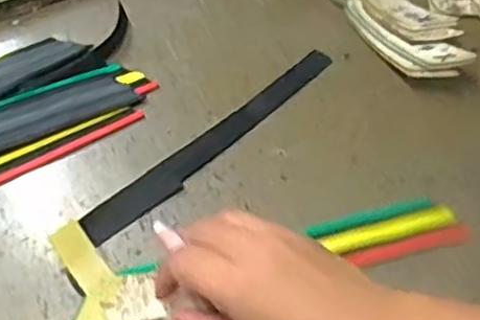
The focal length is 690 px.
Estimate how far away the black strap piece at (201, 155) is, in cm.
44.6
